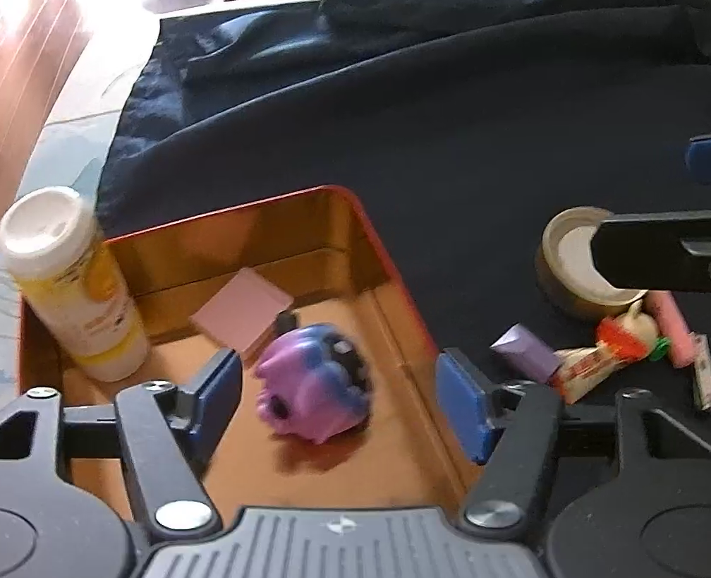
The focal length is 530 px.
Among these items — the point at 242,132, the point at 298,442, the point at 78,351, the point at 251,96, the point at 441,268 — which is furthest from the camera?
the point at 251,96

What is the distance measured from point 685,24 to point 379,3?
355 mm

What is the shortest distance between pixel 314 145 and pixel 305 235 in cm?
10.1

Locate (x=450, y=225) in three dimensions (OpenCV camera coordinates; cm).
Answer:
(6.3, -4.1, 34.6)

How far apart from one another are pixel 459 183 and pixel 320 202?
0.419 ft

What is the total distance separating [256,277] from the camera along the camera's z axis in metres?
0.297

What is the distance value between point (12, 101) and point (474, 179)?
2064 mm

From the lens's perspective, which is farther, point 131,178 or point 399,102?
point 399,102

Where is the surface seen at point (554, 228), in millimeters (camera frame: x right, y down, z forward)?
(125, -36, 316)

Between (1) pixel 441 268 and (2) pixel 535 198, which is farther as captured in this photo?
(2) pixel 535 198

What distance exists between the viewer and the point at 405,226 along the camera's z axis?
1.130 feet

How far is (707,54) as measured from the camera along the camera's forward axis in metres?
0.467

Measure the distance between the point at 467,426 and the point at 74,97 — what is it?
0.475 metres

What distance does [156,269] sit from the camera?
0.925 ft

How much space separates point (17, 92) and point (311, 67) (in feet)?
6.367

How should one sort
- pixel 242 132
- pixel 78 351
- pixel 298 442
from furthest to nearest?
pixel 242 132
pixel 298 442
pixel 78 351

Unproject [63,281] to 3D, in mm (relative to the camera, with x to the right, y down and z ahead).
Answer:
(-119, 0, 192)

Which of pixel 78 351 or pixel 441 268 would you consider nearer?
pixel 78 351

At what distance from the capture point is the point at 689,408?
26.9cm

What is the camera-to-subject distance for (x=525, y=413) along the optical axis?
9.4cm

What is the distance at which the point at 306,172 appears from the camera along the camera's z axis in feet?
1.198

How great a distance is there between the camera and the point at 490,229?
34.4cm

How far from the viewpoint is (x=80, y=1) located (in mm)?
2207
